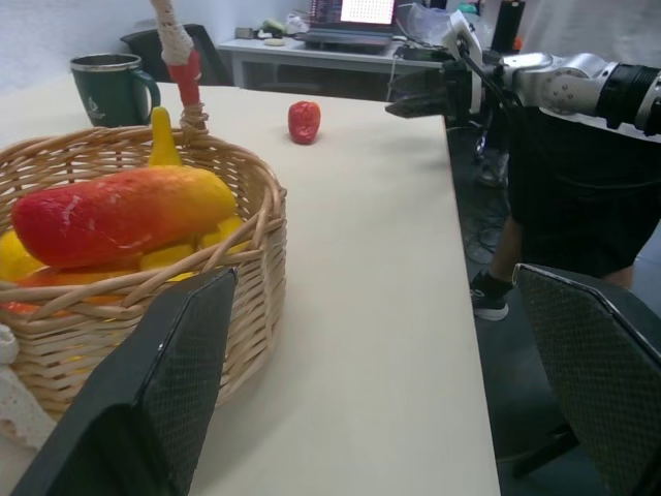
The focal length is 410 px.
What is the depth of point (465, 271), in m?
0.360
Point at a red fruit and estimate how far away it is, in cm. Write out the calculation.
Position in the image: (304, 113)
Edges: (304, 101), (304, 144)
Span in the image = 144 − 101 = 43 px
Real span ≈ 5.7 cm
Depth = focal length × real span / span in the image = 410 × 5.7 / 43 = 54.3 cm
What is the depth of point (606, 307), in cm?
7.1
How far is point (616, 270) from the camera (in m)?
0.756
